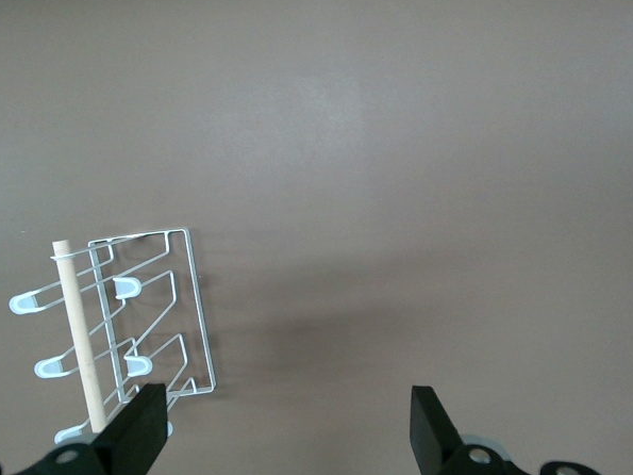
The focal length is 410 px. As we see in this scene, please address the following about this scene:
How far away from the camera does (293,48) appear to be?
51.0 centimetres

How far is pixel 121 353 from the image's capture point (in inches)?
22.12

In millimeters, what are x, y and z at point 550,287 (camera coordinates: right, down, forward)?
(314, 66, 549)

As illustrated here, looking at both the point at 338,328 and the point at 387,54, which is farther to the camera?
the point at 338,328

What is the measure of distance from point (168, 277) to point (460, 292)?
0.39 metres

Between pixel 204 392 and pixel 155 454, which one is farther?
pixel 204 392

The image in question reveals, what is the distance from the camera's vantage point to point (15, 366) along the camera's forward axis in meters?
0.57

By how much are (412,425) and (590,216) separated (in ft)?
1.70

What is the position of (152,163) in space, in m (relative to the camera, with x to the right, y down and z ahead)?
(-0.211, -0.095, 0.530)

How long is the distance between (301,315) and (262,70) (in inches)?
12.61

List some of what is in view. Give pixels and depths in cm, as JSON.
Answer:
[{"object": "rack", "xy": [151, 311], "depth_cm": 55.6}, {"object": "wooden dowel", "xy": [78, 338], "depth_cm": 38.5}]

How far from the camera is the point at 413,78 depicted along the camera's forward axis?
20.25 inches

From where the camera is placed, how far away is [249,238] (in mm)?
542

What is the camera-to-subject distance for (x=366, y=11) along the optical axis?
504mm

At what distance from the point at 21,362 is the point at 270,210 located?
408mm

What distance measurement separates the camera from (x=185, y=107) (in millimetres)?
521

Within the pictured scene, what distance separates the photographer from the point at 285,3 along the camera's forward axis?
19.82 inches

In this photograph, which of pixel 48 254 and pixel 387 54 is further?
pixel 48 254
